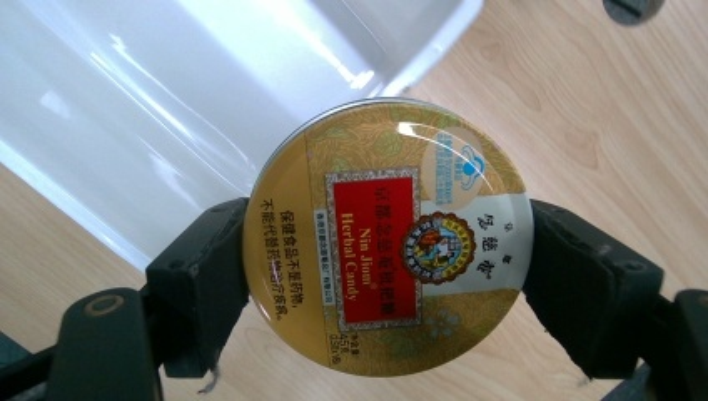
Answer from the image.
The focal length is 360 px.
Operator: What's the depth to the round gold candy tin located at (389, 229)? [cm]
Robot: 8.1
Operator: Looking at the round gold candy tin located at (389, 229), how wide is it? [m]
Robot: 0.066
